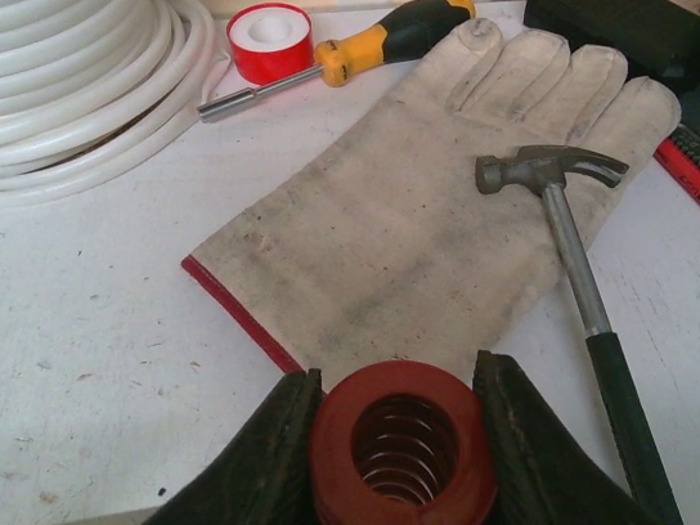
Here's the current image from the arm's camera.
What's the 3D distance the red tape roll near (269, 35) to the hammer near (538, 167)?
about 18.0 centimetres

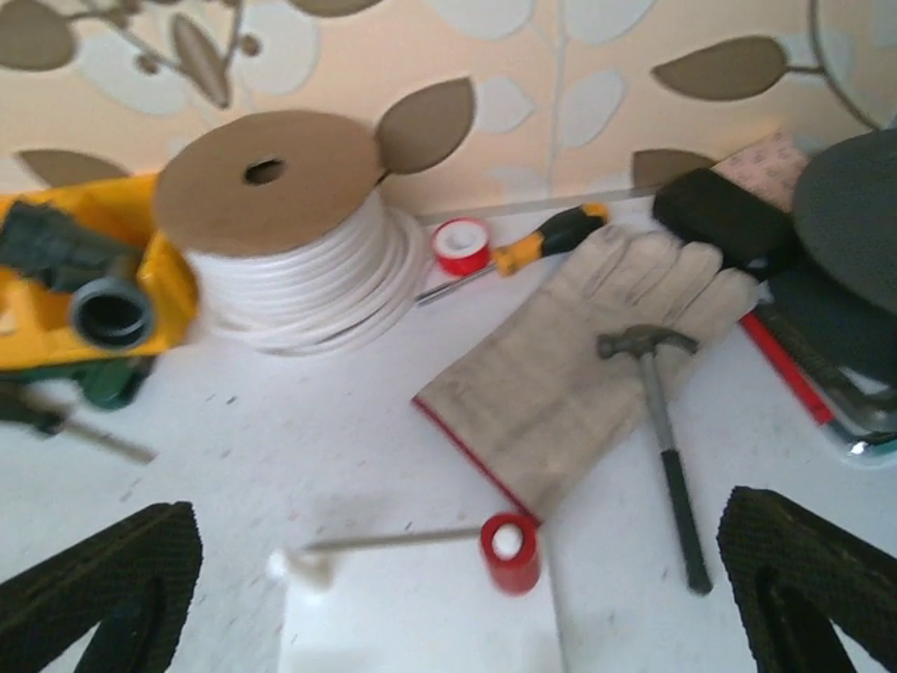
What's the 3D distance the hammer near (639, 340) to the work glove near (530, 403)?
about 8.5 centimetres

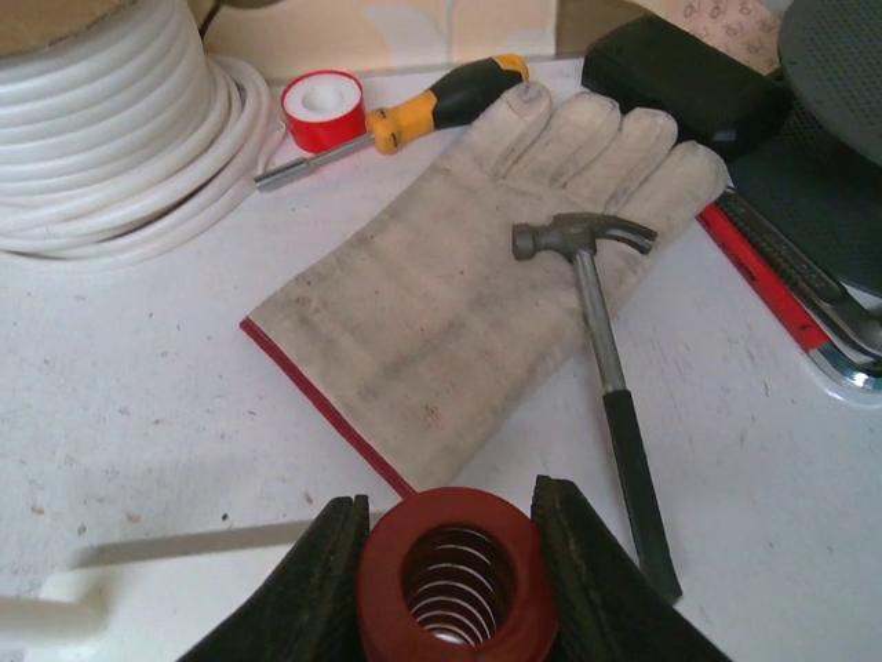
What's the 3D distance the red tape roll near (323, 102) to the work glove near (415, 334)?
about 17.1 centimetres

